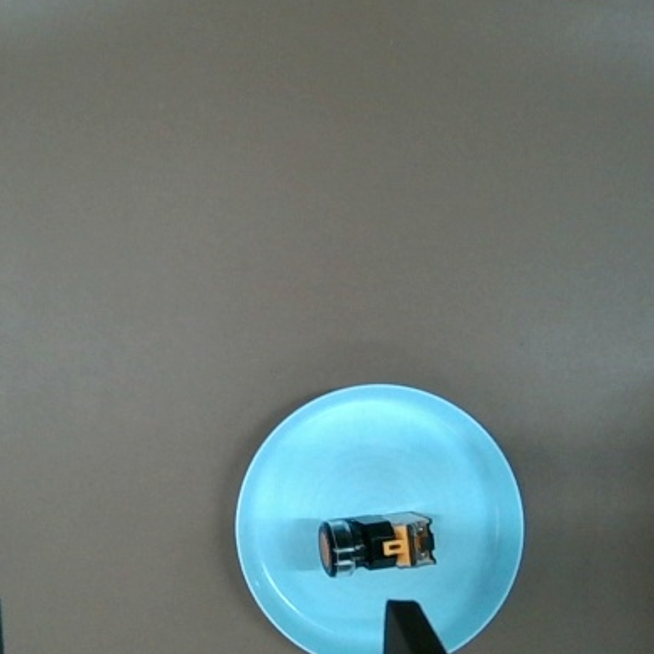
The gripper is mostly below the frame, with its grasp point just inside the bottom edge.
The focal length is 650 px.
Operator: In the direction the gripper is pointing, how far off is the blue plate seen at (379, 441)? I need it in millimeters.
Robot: 271 mm
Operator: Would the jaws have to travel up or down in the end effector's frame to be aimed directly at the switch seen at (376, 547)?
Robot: down
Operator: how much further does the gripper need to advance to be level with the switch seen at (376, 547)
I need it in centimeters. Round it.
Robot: 23 cm
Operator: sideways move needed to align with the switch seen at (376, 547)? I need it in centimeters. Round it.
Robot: 10 cm to the right
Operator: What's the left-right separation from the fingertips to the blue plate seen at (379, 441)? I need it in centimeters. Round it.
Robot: 11 cm to the right
